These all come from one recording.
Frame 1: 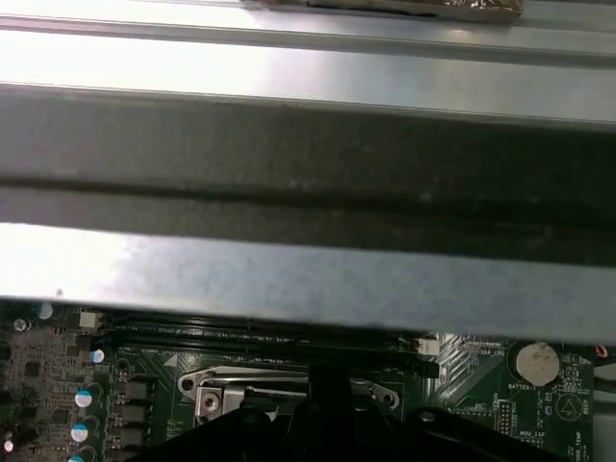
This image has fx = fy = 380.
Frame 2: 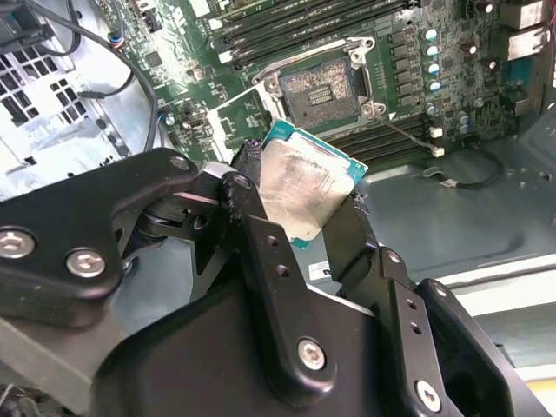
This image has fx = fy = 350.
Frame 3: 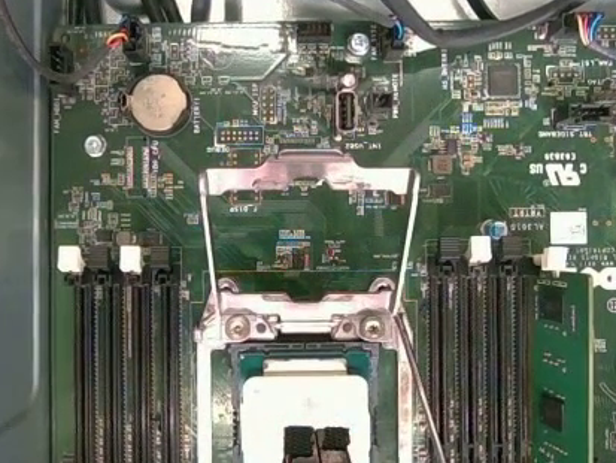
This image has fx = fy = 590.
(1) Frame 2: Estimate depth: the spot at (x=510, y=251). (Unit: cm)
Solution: about 22.0 cm
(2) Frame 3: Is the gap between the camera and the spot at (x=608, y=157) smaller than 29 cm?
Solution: yep
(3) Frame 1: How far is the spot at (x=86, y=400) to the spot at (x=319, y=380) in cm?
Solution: about 11.0 cm
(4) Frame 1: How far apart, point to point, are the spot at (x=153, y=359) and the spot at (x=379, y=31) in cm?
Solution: about 21.1 cm
